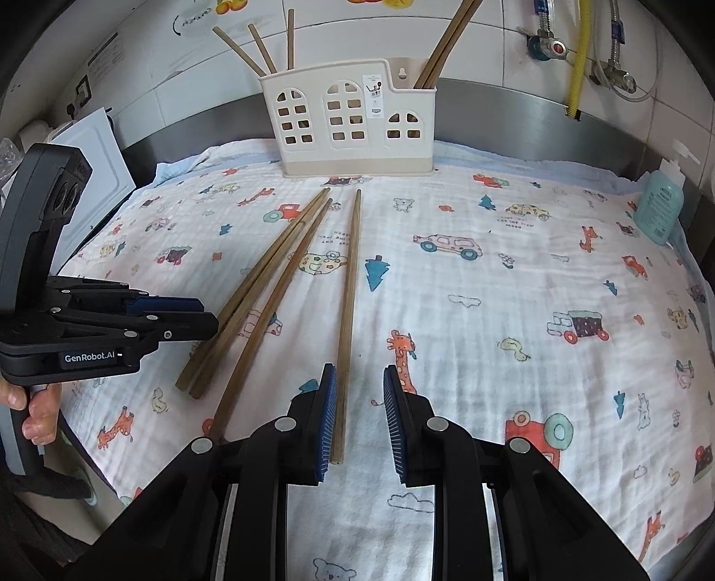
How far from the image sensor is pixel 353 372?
14.9 cm

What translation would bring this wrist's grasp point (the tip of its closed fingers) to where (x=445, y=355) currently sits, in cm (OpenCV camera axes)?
(5.0, -0.7, 2.1)

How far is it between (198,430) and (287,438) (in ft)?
0.330

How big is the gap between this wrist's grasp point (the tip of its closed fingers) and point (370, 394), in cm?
1.7

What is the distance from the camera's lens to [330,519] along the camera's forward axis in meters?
0.099

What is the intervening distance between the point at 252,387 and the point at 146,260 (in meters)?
0.235

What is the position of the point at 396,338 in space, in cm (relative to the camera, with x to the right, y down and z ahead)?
(2.3, 2.0, 16.0)

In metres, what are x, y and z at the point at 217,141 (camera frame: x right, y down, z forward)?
(-0.267, -0.312, 0.411)

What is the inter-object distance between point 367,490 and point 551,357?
131mm

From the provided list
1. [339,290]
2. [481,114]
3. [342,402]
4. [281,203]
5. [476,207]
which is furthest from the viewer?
[481,114]

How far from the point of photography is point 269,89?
0.745ft

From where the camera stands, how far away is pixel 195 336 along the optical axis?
0.151 meters

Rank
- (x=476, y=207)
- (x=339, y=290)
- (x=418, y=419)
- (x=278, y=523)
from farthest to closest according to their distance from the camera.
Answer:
(x=476, y=207) > (x=339, y=290) > (x=418, y=419) > (x=278, y=523)

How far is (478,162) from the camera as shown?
12.44 inches

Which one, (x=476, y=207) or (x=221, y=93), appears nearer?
(x=476, y=207)

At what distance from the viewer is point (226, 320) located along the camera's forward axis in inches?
7.11

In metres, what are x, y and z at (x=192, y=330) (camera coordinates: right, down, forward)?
(-0.100, 0.016, 0.147)

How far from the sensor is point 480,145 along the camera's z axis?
34.4cm

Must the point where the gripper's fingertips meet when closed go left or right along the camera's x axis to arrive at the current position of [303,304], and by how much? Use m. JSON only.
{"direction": "left", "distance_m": 0.037}

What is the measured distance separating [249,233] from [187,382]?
0.155 meters

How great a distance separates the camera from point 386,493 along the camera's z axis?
0.106 m

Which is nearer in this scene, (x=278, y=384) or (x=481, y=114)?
(x=278, y=384)

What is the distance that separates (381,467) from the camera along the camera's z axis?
11.5cm

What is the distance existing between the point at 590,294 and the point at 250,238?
305 mm

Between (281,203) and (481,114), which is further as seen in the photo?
(481,114)

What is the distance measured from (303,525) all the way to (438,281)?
0.559 feet

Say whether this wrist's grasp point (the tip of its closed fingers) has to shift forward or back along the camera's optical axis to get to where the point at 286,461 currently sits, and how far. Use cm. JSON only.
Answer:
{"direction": "back", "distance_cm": 6.3}
